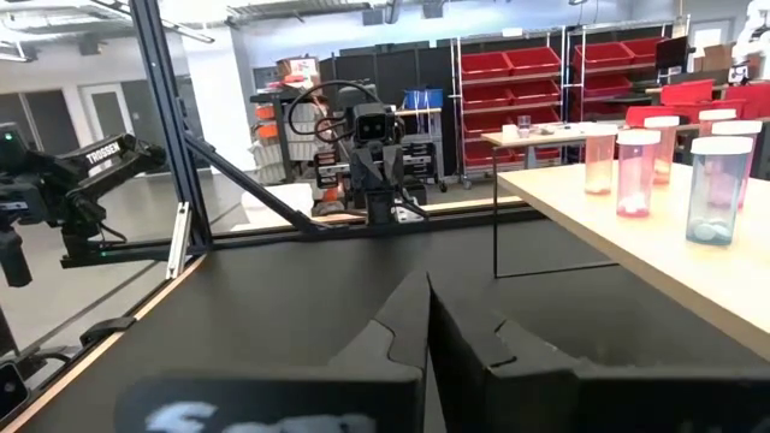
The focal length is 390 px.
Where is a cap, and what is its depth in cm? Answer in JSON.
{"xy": [739, 126], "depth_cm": 28.1}
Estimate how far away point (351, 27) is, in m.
5.124
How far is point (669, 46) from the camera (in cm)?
405.7
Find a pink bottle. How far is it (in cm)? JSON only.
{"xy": [638, 140], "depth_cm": 27.8}
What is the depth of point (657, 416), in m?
0.035
